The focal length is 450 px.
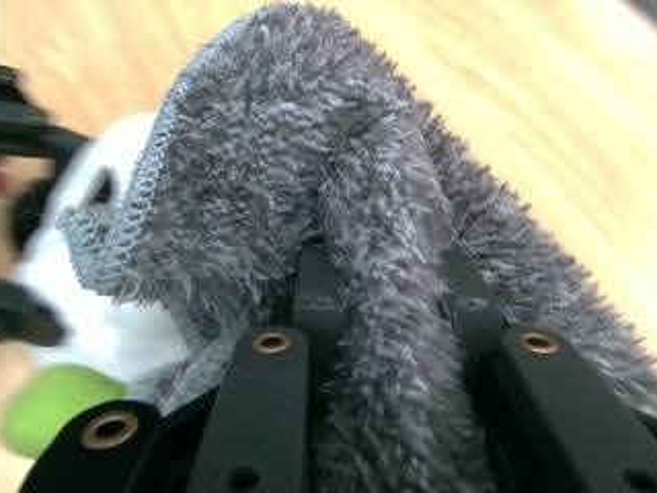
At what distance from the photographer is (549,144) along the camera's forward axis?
9.90 inches

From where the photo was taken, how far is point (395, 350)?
72 mm

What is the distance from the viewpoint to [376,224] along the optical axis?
8.4cm

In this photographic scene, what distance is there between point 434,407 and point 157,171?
7.2 centimetres

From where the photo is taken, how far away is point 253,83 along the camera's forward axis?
0.095 meters

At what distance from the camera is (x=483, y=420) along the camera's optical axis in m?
0.073

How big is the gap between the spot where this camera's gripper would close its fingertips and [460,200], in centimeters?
2.8

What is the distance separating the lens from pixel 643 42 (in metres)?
0.281

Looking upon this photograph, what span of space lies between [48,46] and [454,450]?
1.128ft

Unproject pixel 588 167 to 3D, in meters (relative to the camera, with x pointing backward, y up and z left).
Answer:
(-0.245, 0.044, -0.146)

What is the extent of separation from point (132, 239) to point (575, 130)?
0.254 meters

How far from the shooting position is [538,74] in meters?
0.273

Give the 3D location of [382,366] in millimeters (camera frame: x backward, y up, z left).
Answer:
(-71, -19, -9)

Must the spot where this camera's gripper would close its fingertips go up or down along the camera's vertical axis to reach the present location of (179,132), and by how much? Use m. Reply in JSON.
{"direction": "up", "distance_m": 0.031}

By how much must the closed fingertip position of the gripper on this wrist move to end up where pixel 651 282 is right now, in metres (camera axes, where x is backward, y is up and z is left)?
(-0.105, -0.012, -0.149)

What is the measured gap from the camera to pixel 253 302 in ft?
0.317

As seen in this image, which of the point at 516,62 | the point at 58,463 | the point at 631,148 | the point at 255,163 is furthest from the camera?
the point at 516,62

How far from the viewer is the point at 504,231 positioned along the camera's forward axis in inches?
4.29

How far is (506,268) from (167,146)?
8.1cm

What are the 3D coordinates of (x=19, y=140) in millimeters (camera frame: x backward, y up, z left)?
(-174, 41, 118)

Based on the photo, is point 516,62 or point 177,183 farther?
point 516,62

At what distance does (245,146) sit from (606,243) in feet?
0.687

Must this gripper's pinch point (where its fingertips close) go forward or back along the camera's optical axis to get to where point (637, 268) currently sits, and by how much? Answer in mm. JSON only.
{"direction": "forward", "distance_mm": 108}

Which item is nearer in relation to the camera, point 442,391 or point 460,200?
point 442,391

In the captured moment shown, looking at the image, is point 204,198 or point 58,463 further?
point 204,198

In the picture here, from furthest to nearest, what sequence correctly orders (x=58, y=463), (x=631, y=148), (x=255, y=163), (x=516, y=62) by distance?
(x=516, y=62), (x=631, y=148), (x=255, y=163), (x=58, y=463)

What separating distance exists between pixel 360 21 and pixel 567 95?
0.460 ft
